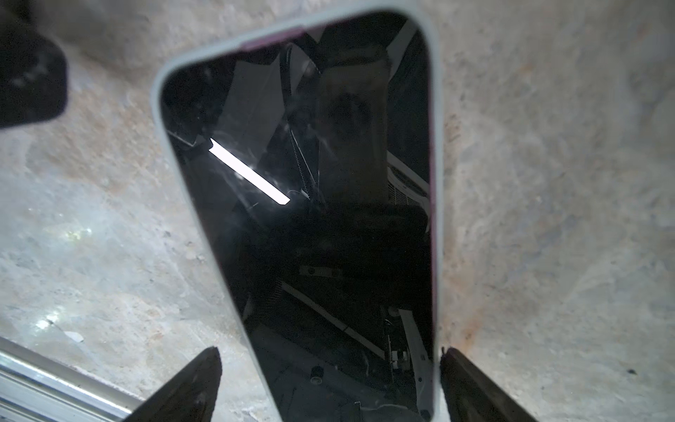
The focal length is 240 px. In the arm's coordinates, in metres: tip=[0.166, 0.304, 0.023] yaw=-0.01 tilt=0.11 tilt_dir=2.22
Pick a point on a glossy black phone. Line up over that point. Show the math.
Glossy black phone: pixel (310, 237)
Going straight down, the gripper lands at: (324, 340)
Offset right in the picture ~ -0.004 m
Offset up in the picture ~ 0.046 m
Picture right, in the arm's axes = (cos(yaw), sin(yaw)) = (cos(-0.01), sin(-0.01)) = (1.000, -0.010)
Picture up, in the arm's axes = (-sin(yaw), cos(yaw)) = (0.010, 1.000)
Move = offset right * picture right + offset up * picture up = -0.004 * (1.000, -0.010) + 0.046 * (0.010, 1.000) = (-0.004, 0.046) m
Goal = tip + move = (0.166, 0.304) + (-0.004, 0.046) = (0.162, 0.350) m
Length of the move = sqrt((-0.004)**2 + 0.046**2) = 0.046 m
Already lined up (within 0.02 m)? 0.046 >= 0.02, so no
